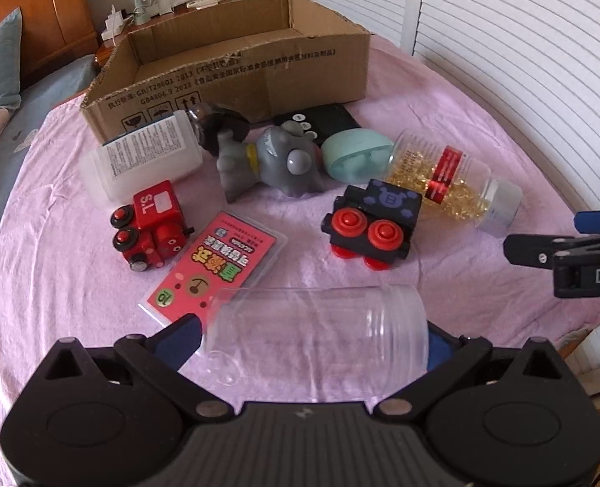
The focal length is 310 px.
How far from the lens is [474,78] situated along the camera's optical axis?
0.454m

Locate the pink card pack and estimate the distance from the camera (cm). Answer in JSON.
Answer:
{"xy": [216, 268], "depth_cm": 18.0}

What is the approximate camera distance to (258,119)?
0.852ft

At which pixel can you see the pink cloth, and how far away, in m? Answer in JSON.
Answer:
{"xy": [57, 297], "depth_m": 0.182}

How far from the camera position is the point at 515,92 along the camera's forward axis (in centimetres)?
38.1

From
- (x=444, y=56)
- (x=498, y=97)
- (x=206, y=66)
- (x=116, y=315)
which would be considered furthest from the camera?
(x=444, y=56)

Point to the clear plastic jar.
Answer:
[320, 339]

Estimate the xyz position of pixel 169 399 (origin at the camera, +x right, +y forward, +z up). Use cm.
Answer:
(-3.1, 6.2, -3.7)

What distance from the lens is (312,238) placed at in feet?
0.654

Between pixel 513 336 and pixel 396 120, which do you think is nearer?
pixel 513 336

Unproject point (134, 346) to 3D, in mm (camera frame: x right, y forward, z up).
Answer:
(-51, 82, -32)

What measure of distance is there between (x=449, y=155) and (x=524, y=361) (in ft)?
0.472

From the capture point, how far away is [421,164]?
0.598ft

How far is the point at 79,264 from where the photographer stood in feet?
0.648

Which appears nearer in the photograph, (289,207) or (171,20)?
(289,207)

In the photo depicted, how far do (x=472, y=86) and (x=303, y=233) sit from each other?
0.512m

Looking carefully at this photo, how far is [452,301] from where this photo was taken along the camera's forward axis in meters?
0.170

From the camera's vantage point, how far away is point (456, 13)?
0.410m

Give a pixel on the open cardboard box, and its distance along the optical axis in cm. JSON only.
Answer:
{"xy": [241, 76], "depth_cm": 21.9}

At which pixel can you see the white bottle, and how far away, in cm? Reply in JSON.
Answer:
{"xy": [145, 159], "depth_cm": 17.9}

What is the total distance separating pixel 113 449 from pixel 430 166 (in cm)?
20.0

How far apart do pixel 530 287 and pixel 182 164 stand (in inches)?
9.94

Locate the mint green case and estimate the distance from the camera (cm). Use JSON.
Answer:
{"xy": [355, 153], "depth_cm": 21.2}
